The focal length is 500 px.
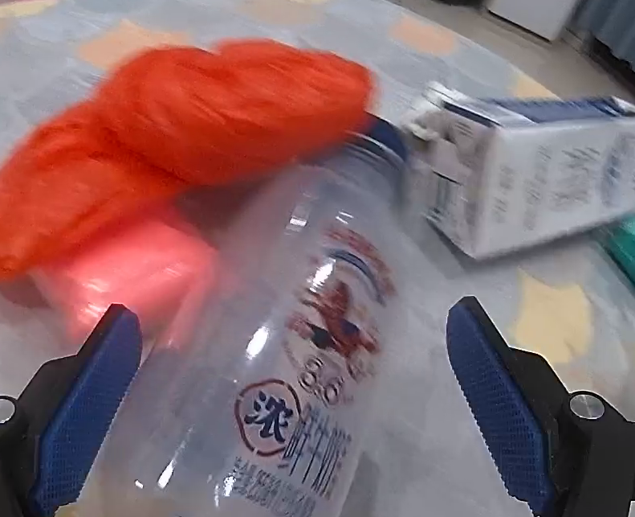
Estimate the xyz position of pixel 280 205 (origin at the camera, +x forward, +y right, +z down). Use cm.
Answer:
(12.9, -1.0, -1.4)

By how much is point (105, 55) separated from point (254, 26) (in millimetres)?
90

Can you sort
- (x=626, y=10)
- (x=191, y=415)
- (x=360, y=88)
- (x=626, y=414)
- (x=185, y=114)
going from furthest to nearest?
1. (x=626, y=10)
2. (x=626, y=414)
3. (x=360, y=88)
4. (x=185, y=114)
5. (x=191, y=415)

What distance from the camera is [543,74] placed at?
213.2cm

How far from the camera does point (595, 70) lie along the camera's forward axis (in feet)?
7.997

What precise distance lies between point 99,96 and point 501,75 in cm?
27.0

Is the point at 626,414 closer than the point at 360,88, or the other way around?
the point at 360,88

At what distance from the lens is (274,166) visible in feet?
0.444

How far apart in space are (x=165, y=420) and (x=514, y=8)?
282.7cm

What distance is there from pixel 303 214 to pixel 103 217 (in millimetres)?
54

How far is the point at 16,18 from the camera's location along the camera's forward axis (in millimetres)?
209

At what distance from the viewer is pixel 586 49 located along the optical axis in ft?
8.188

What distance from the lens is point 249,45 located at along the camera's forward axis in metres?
0.132

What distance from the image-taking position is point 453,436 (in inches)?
6.32

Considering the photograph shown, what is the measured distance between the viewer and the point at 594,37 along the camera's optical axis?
2.432m

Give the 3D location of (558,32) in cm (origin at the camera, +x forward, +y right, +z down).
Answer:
(232.4, 137.6, -120.9)

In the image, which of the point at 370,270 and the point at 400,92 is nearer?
the point at 370,270

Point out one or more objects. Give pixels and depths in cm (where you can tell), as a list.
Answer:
- clear bottle [266, 390]
- orange bag [169, 149]: 12.7 cm
